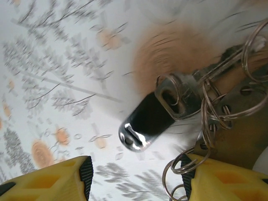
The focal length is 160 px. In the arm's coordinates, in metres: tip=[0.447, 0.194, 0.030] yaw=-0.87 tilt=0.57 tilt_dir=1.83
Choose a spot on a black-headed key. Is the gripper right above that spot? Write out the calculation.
Black-headed key: pixel (144, 121)
Spot straight below the gripper: (149, 150)
Offset right in the image ~ -0.003 m
Offset up in the image ~ 0.020 m
Image right, in the arm's axes = (cos(yaw), sin(yaw)) = (cos(-0.87), sin(-0.87)) = (0.645, -0.764)
Image up, in the arm's axes = (-sin(yaw), cos(yaw)) = (0.764, 0.645)
Move = offset right * image right + offset up * image up = -0.003 * (0.645, -0.764) + 0.020 * (0.764, 0.645) = (0.013, 0.015) m
Goal = tip + move = (0.447, 0.194) + (0.013, 0.015) = (0.460, 0.209) m
Length of the move = sqrt(0.013**2 + 0.015**2) = 0.01985 m
Lined up (within 0.02 m)? 0.01985 < 0.02, so yes
